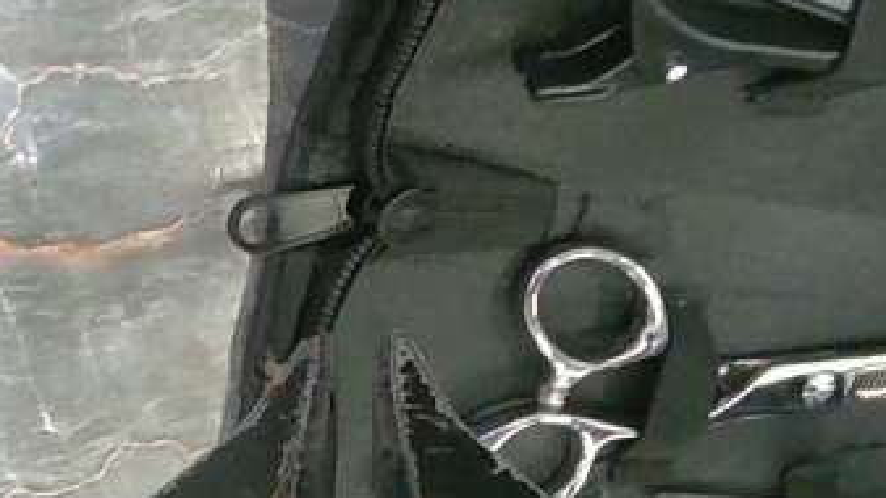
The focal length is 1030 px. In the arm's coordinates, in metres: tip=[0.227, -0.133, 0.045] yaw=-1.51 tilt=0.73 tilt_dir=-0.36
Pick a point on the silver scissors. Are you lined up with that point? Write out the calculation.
Silver scissors: pixel (808, 381)
Going straight down, the gripper lands at: (296, 305)
Error right in the image: about 0.111 m
Error up in the image: about -0.028 m
Image right, in the arm's axes = (cos(yaw), sin(yaw)) = (cos(-1.51), sin(-1.51)) = (0.061, -0.998)
Image up, in the arm's axes = (-sin(yaw), cos(yaw)) = (0.998, 0.061)
Move = error right * image right + error up * image up = 0.111 * (0.061, -0.998) + (-0.028) * (0.998, 0.061) = (-0.021, -0.112) m
New position = tip + move = (0.227, -0.133) + (-0.021, -0.112) = (0.206, -0.245) m
Length of the move = sqrt((-0.021)^2 + (-0.112)^2) = 0.114 m
Lined up (within 0.02 m)? 0.114 >= 0.02, so no
